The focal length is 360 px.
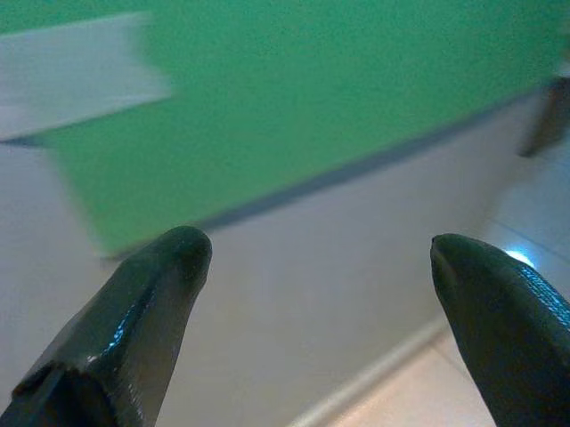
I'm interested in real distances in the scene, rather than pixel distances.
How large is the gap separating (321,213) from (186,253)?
0.322 m

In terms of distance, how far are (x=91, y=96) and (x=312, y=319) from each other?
0.418m

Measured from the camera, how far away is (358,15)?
29.0 centimetres

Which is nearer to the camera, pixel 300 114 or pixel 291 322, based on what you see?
pixel 300 114

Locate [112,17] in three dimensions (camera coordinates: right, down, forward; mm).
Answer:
(-97, -108, 201)

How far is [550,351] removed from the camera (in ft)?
0.198

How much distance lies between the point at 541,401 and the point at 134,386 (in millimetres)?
70

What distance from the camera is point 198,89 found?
0.249m

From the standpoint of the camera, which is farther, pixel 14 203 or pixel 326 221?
pixel 326 221

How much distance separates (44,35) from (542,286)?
238 mm

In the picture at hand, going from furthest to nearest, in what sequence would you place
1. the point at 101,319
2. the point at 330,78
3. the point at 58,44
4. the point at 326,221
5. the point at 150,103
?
the point at 326,221, the point at 330,78, the point at 150,103, the point at 58,44, the point at 101,319

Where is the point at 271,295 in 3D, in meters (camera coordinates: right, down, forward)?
(-0.020, 0.099, 0.436)

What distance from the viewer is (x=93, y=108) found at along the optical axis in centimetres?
22.0

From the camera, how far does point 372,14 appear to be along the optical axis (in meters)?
0.298

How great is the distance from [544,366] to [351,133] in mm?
315

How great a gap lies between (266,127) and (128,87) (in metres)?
0.109

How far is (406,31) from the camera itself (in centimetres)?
32.9

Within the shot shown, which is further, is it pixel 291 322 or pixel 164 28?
pixel 291 322

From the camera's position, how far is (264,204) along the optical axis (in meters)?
0.345

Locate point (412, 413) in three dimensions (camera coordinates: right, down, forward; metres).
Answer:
(0.275, 0.442, 0.803)

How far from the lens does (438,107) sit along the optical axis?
420mm

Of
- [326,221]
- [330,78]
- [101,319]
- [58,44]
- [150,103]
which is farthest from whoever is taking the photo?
[326,221]

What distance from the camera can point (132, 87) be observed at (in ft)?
0.740
